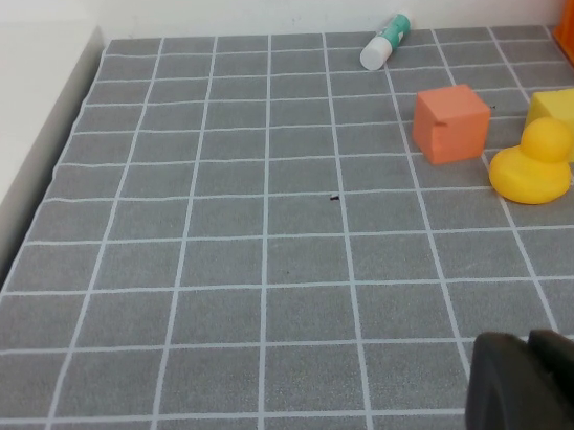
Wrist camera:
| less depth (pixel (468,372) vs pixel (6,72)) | pixel (468,372) |
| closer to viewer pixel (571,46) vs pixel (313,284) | pixel (313,284) |
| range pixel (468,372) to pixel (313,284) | 9 cm |
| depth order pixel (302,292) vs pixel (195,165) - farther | pixel (195,165) |
